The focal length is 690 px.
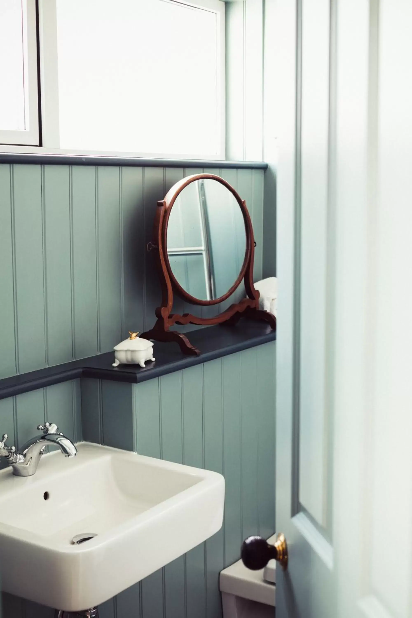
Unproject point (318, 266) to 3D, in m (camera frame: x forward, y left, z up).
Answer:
(0.79, -0.13, 0.05)

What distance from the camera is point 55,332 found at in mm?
2023

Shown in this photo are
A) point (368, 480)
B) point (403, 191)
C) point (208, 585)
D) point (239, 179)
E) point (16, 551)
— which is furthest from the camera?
point (239, 179)

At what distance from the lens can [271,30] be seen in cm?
278

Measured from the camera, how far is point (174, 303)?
246 centimetres

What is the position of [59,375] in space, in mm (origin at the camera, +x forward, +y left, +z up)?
(1928, 409, -186)

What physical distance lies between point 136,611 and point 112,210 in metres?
1.21

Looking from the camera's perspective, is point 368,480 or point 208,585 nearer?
point 368,480

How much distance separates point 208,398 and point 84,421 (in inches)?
16.1

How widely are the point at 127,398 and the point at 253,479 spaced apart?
30.1 inches

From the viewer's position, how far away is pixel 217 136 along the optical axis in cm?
293

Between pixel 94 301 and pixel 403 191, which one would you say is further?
pixel 94 301

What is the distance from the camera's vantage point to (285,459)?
3.09 ft

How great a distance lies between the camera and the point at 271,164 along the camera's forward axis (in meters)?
2.82

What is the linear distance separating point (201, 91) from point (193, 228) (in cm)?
79

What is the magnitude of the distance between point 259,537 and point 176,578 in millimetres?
1349

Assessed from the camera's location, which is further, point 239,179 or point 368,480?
point 239,179

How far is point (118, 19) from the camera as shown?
8.17 ft

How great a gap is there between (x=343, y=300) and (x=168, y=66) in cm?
224

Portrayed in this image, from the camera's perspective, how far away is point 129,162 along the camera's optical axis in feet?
7.23

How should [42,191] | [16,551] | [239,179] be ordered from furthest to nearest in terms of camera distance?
[239,179] > [42,191] > [16,551]

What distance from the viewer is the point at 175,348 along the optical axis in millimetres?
2244

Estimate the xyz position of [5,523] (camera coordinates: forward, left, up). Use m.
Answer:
(1.51, 0.44, -0.47)
